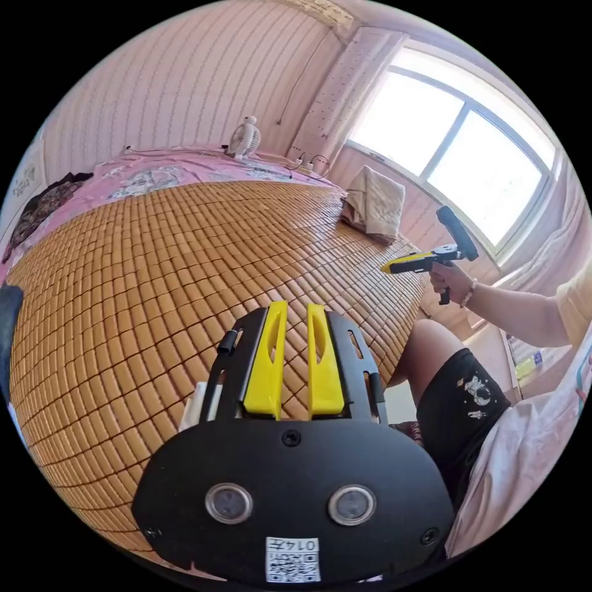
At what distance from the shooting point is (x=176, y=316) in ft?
0.66

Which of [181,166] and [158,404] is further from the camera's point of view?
[181,166]

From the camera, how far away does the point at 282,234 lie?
0.41 m

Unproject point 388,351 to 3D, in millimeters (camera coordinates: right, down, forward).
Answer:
(174, 94, 301)

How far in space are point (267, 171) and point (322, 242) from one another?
2.134ft

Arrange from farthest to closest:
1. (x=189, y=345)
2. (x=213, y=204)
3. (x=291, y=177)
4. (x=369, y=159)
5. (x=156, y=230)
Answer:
(x=369, y=159) → (x=291, y=177) → (x=213, y=204) → (x=156, y=230) → (x=189, y=345)

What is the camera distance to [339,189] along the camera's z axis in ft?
3.31

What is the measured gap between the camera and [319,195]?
747mm

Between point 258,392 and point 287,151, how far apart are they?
2.19 metres

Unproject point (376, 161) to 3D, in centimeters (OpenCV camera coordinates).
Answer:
(69.8, -124.7, 114.0)

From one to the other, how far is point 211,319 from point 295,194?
24.79 inches

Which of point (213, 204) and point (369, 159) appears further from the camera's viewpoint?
point (369, 159)

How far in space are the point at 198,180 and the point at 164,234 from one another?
360 millimetres

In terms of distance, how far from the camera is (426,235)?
3.750 ft

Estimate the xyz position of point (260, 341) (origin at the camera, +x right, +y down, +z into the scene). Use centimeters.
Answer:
(-1.9, 2.0, 8.8)

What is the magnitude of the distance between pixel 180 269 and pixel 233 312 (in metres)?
0.12

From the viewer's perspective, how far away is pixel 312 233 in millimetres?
463

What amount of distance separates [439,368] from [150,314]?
0.51 metres

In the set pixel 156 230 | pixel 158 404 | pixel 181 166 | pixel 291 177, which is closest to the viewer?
pixel 158 404

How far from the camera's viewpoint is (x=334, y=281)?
1.182 feet

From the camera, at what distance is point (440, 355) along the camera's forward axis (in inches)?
11.31

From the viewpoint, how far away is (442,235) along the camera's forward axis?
3.461 feet

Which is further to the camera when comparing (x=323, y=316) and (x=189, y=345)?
(x=189, y=345)
